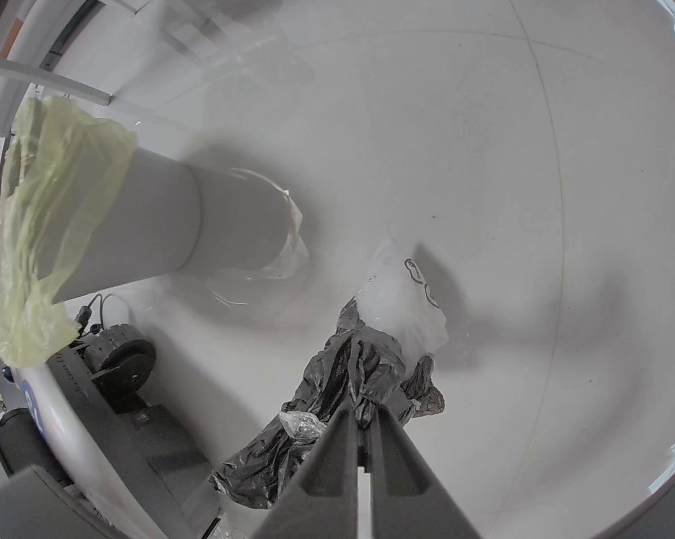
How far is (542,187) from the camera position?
21.2 centimetres

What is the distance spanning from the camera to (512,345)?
0.24m

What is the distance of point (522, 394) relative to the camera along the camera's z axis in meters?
0.24

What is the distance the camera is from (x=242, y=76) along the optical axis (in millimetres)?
290

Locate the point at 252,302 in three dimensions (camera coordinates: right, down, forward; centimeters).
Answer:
(-11.7, 4.4, 32.0)

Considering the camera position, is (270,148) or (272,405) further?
(272,405)

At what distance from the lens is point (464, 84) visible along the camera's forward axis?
221 millimetres

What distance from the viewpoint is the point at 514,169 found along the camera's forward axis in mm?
219

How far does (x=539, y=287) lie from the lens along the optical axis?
22.5cm

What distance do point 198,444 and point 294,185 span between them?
0.55 metres

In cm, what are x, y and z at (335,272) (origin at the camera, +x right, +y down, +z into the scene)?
(-0.2, 0.3, 28.6)

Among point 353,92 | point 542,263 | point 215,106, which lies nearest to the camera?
point 542,263

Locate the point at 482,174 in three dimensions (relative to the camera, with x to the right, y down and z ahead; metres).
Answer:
(0.160, -0.109, 0.231)

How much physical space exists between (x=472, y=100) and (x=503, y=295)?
0.23m

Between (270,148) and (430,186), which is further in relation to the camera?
(270,148)

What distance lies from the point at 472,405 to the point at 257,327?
0.32m

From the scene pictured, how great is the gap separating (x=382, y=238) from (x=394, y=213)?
1.25 inches

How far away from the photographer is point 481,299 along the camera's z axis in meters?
0.25

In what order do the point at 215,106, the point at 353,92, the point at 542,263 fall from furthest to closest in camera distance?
the point at 215,106
the point at 353,92
the point at 542,263

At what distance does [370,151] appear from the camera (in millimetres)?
259

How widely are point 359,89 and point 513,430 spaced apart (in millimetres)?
511

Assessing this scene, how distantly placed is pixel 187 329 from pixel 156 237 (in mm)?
182

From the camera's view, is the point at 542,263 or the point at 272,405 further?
the point at 272,405
